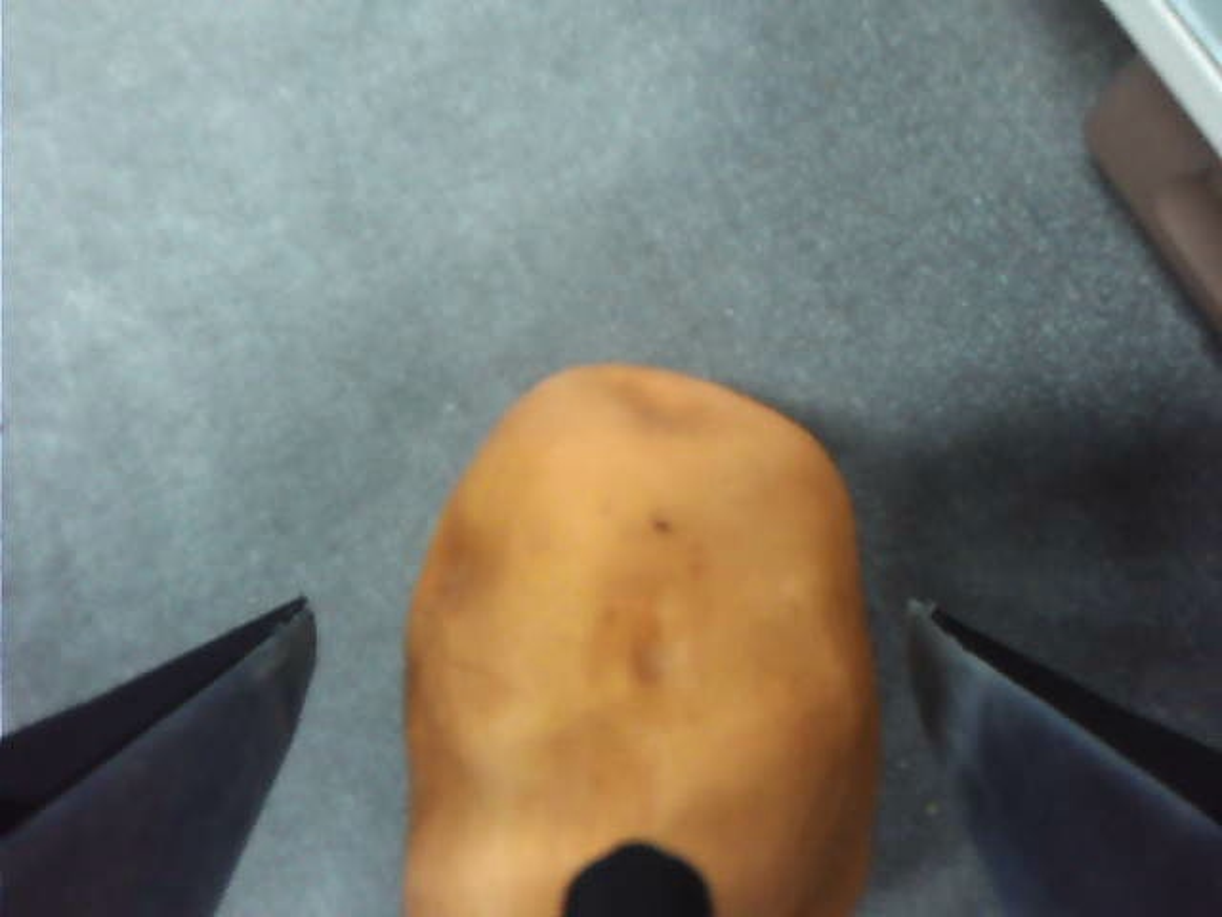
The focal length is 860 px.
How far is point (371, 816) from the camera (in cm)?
15.1
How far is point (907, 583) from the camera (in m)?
0.143
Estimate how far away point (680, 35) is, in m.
0.163
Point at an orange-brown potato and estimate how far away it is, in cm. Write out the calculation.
Pixel: (638, 640)
Opposite edges: (641, 367), (641, 839)
Size in the image = 839 - 367 = 472 px
Real size ≈ 5.6 cm
Depth = focal length · real size / size in the image = 860 · 5.6 / 472 = 10.2 cm
